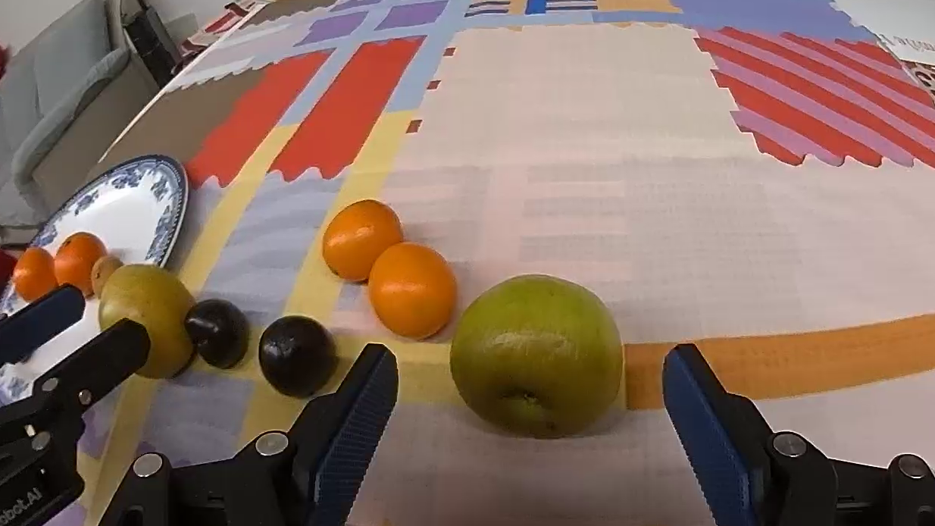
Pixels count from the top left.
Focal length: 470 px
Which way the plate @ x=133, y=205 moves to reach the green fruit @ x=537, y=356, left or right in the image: right.
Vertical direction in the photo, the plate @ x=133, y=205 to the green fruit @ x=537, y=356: down.
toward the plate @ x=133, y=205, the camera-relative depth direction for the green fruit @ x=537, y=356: farther
